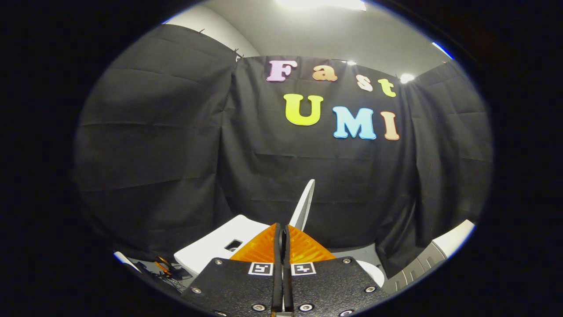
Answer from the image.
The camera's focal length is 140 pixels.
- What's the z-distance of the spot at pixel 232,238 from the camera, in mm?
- The camera is 365 mm from the spot at pixel 232,238.
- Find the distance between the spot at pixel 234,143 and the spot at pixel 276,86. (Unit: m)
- The distance is about 0.683 m.
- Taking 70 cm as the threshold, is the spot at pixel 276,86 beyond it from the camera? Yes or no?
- yes
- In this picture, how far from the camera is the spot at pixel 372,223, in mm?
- Looks like 1028 mm.
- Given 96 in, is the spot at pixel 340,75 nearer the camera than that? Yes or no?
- yes
